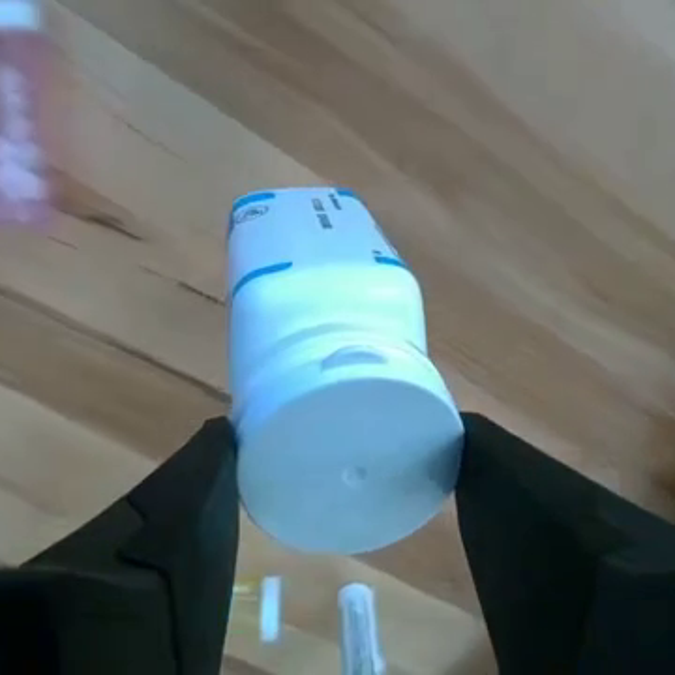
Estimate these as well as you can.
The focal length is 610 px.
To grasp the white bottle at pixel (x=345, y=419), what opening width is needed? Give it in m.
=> 0.035m
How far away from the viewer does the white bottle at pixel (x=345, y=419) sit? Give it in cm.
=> 9.5cm
